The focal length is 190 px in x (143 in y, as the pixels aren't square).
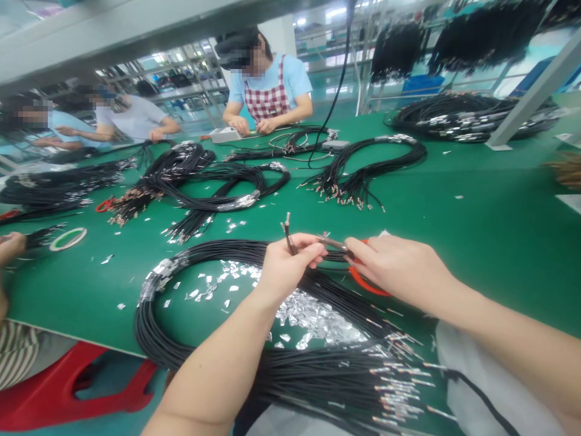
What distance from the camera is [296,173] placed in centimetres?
62.3

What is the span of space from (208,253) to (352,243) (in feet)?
0.993

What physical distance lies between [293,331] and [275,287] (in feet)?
0.489

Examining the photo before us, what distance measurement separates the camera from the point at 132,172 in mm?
842

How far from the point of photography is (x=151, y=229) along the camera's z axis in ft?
1.707

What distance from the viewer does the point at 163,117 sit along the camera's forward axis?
1200 mm

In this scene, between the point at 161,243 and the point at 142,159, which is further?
the point at 142,159

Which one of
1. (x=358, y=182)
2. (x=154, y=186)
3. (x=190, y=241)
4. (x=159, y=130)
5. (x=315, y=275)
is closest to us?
(x=315, y=275)

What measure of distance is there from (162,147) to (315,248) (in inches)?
49.52

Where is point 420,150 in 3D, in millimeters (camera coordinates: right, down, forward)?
(385, -265, 587)

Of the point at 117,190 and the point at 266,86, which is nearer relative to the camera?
the point at 117,190

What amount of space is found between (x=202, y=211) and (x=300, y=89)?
3.063 feet

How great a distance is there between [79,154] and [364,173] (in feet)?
5.763

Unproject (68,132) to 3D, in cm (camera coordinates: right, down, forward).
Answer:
(-121.6, -62.3, 94.1)

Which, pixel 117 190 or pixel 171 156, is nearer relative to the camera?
pixel 117 190

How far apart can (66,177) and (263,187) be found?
1.045m

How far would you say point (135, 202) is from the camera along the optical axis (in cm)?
59.4

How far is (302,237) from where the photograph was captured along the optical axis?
250mm

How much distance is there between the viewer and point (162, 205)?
1.926 feet

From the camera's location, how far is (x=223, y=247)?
0.408 m

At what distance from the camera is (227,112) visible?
1.003 metres

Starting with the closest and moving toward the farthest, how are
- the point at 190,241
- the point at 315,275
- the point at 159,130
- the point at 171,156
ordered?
the point at 315,275 → the point at 190,241 → the point at 171,156 → the point at 159,130

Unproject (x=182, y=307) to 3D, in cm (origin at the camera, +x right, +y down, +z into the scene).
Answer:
(-20.1, 22.0, 34.2)
